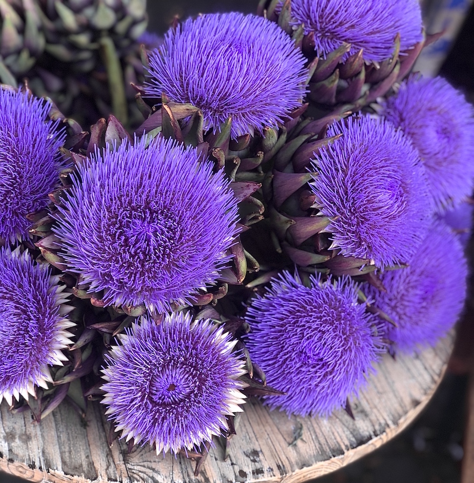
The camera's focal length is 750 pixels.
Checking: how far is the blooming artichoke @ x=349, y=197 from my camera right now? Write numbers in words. Fifty-five centimetres.
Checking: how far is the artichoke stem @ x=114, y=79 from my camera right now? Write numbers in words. Seventy-three centimetres.
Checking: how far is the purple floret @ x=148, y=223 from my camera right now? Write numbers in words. Forty-nine centimetres.
